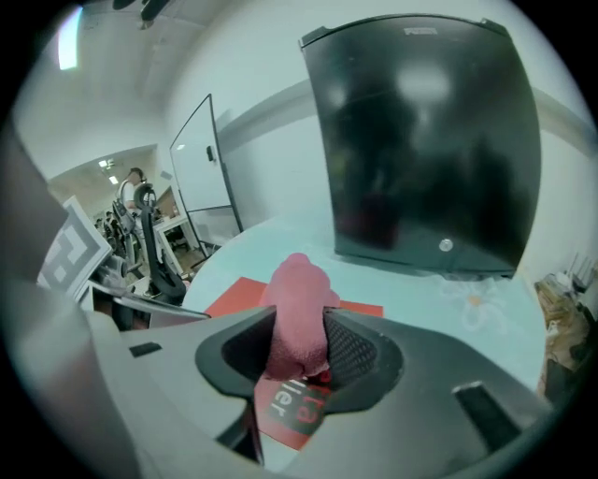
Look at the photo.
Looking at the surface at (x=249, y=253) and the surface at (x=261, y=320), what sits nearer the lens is the surface at (x=261, y=320).
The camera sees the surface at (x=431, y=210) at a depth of 16.1 cm.
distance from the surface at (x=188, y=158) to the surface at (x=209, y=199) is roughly 51.4 cm
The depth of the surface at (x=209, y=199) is 110.0 cm.
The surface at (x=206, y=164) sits 92.7 cm from the camera.
